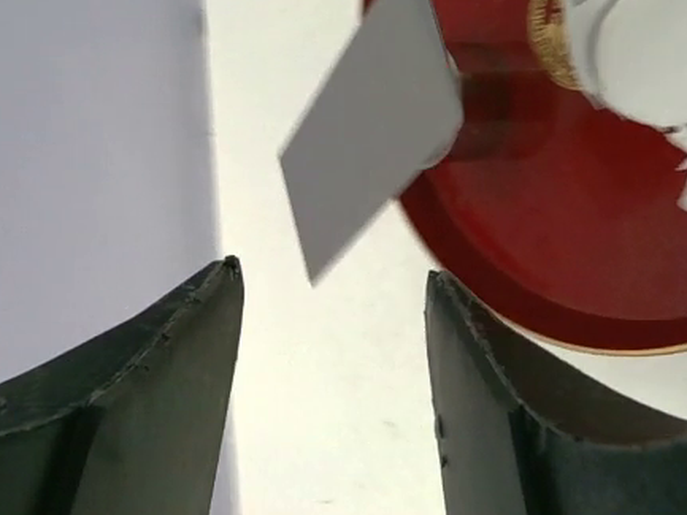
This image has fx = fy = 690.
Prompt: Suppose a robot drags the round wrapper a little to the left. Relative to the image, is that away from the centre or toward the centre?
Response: toward the centre

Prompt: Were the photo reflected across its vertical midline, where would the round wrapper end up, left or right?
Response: left

